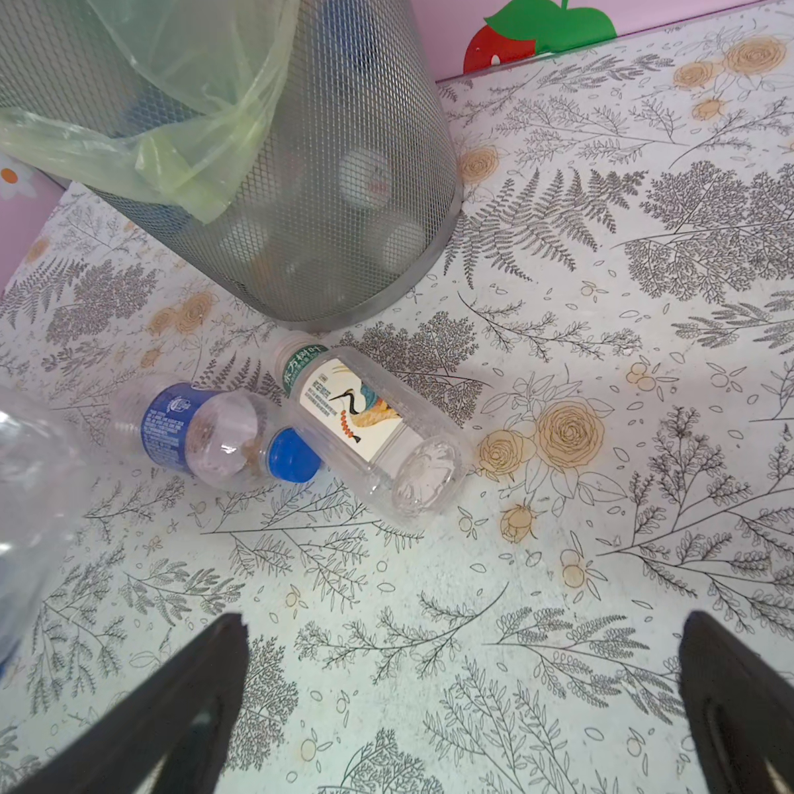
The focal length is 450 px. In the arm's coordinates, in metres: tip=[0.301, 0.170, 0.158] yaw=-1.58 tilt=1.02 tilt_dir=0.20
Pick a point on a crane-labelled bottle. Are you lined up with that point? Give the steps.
Crane-labelled bottle: pixel (366, 425)
Going straight down, the gripper lands at: (556, 648)
Error right in the image ~ -0.074 m
Error up in the image ~ 0.091 m
Image right, in the arm's axes = (cos(yaw), sin(yaw)) = (cos(-1.58), sin(-1.58)) = (-0.009, -1.000)
Image up, in the arm's axes = (-sin(yaw), cos(yaw)) = (1.000, -0.009)
Move = error right * image right + error up * image up = -0.074 * (-0.009, -1.000) + 0.091 * (1.000, -0.009) = (0.092, 0.073) m
New position = tip + move = (0.301, 0.170) + (0.092, 0.073) = (0.393, 0.243) m
Length of the move = sqrt(0.092**2 + 0.073**2) = 0.117 m
Lined up (within 0.02 m)? 0.117 >= 0.02, so no
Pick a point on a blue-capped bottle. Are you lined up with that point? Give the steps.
Blue-capped bottle: pixel (207, 434)
Going straight down, the gripper lands at: (556, 648)
Error right in the image ~ -0.194 m
Error up in the image ~ 0.111 m
Image right, in the arm's axes = (cos(yaw), sin(yaw)) = (cos(-1.58), sin(-1.58)) = (-0.009, -1.000)
Image up, in the arm's axes = (-sin(yaw), cos(yaw)) = (1.000, -0.009)
Move = error right * image right + error up * image up = -0.194 * (-0.009, -1.000) + 0.111 * (1.000, -0.009) = (0.113, 0.193) m
New position = tip + move = (0.301, 0.170) + (0.113, 0.193) = (0.414, 0.363) m
Length of the move = sqrt(0.113**2 + 0.193**2) = 0.224 m
Lined up (within 0.02 m)? 0.224 >= 0.02, so no
